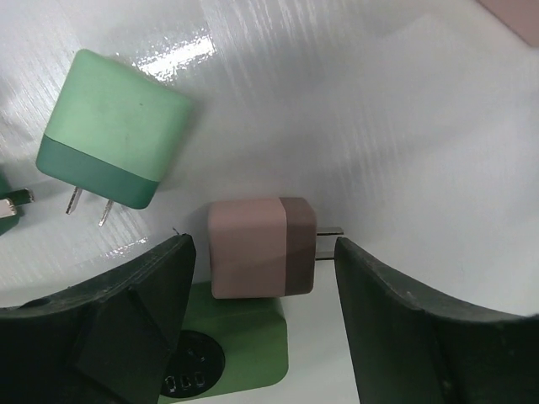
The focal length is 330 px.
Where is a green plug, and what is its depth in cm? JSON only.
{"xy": [114, 126], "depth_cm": 11.2}
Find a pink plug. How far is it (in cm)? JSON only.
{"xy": [249, 243], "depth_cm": 13.5}
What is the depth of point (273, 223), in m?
0.134
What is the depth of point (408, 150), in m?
0.161
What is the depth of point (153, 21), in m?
0.126
